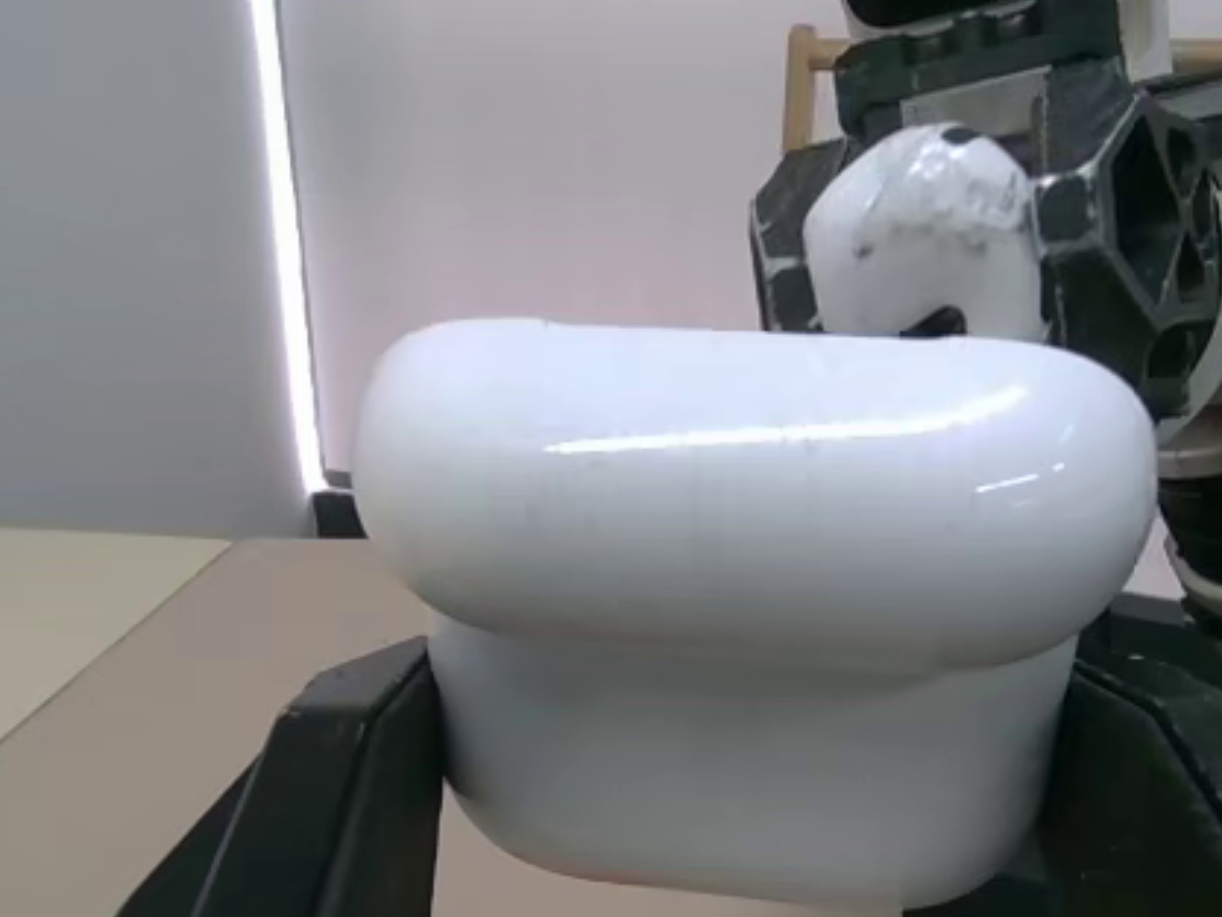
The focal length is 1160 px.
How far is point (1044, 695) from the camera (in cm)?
8.5
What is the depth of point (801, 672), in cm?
8.5
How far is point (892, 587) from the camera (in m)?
0.071
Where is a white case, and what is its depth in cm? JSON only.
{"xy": [757, 616], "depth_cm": 7.5}
